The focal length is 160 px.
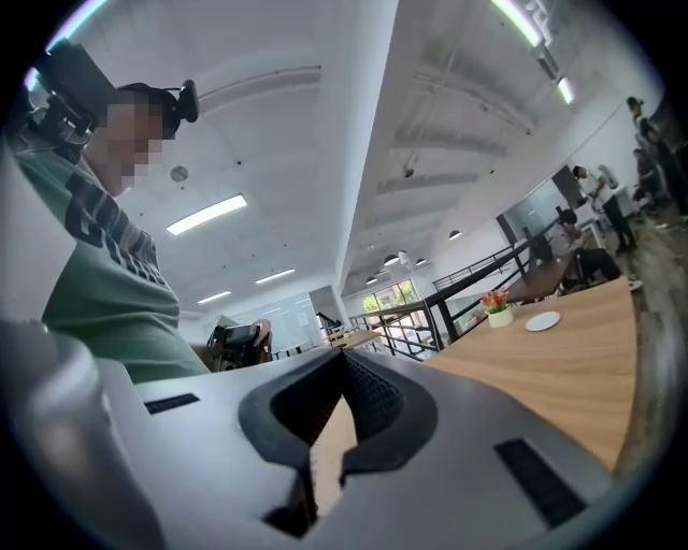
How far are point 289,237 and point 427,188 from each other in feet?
15.113

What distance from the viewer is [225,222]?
3087 mm

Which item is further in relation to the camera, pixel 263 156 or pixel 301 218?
pixel 301 218

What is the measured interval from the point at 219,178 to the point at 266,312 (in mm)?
4629

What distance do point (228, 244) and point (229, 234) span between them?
46.6 cm

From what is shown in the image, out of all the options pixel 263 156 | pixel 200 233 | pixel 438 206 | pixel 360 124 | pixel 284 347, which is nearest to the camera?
pixel 360 124

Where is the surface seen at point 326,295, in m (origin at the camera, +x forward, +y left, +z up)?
(6.015, 0.670, -0.902)

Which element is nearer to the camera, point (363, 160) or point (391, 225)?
point (363, 160)

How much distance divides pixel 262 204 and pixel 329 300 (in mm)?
3979

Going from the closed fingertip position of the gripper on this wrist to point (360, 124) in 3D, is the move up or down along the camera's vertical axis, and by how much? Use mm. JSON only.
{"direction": "up", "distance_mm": 1223}

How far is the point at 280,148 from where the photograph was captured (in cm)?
210.8

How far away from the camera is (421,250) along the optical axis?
749.3 centimetres

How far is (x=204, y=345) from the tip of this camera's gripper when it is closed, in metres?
0.393

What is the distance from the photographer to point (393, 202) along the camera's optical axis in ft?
15.650

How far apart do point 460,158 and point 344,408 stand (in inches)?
230.07

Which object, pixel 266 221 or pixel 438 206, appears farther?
pixel 438 206

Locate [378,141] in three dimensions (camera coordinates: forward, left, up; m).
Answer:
(1.010, -0.260, 0.977)

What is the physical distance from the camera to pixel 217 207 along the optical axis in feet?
5.574

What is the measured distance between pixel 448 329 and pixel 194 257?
563.7cm

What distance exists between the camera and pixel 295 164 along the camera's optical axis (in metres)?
2.503

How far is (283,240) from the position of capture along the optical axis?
4682 mm

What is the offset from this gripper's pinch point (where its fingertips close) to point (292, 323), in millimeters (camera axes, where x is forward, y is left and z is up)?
(5344, 1799, -1784)

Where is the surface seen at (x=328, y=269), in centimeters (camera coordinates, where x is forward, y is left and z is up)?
(617.7, 60.2, 10.8)

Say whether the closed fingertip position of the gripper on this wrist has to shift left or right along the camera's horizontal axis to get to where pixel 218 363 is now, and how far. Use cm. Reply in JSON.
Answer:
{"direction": "left", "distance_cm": 25.2}

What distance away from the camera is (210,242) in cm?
340.8

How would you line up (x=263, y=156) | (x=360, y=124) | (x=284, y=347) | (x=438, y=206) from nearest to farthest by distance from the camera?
(x=360, y=124), (x=263, y=156), (x=284, y=347), (x=438, y=206)

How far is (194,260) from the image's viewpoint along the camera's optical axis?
367.3cm
